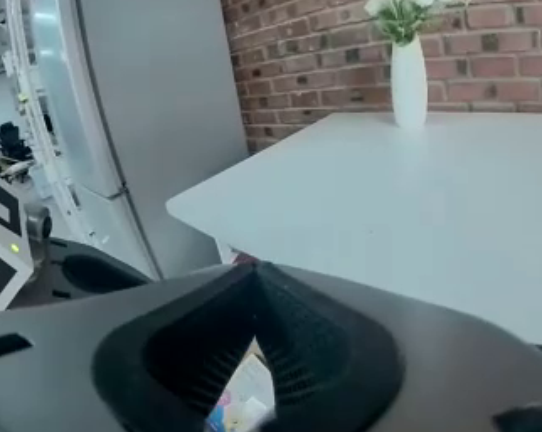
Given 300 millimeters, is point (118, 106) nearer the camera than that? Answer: No
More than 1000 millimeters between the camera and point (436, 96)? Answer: No
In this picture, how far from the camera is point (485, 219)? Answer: Approx. 216 millimeters
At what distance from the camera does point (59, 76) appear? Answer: Approx. 452 millimeters
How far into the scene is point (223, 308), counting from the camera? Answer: Approx. 93 millimeters
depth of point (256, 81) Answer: Approx. 832 millimeters
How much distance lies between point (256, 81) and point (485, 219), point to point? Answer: Approx. 835 millimeters
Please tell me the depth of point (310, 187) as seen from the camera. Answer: Approx. 345 millimeters
